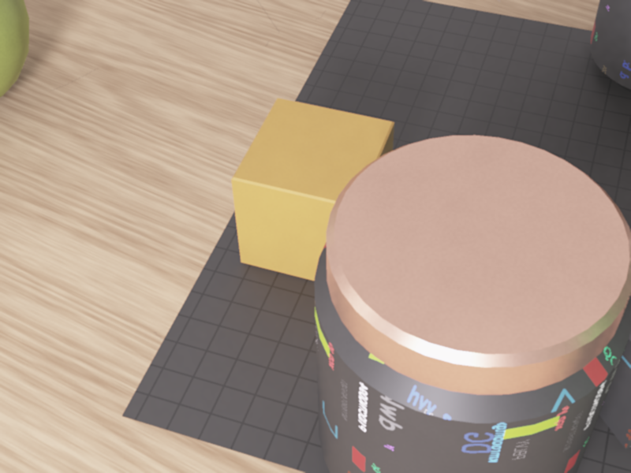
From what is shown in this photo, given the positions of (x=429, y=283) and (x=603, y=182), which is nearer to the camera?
(x=429, y=283)

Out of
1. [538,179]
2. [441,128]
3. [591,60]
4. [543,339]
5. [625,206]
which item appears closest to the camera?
[543,339]

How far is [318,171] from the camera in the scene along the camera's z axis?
12.44 inches

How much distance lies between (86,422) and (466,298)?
0.486ft

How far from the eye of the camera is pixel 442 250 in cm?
22.5

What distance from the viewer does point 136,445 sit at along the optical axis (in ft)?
0.981

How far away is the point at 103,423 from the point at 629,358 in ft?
0.538

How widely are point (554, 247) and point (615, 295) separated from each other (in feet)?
0.060

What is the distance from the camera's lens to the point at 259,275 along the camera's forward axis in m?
0.343

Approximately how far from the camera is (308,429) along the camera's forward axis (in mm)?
301

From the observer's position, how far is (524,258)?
222mm

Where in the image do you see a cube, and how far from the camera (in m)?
[300,181], 0.313 m

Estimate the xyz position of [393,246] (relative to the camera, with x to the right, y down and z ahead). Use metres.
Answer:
(0.019, 0.002, 0.226)

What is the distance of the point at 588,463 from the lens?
0.291m

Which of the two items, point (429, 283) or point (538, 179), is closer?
point (429, 283)

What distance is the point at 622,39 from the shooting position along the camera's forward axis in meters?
0.389

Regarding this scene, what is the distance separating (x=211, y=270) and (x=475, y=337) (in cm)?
15.6

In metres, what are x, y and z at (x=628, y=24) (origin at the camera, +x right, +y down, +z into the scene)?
(0.126, -0.086, 0.382)
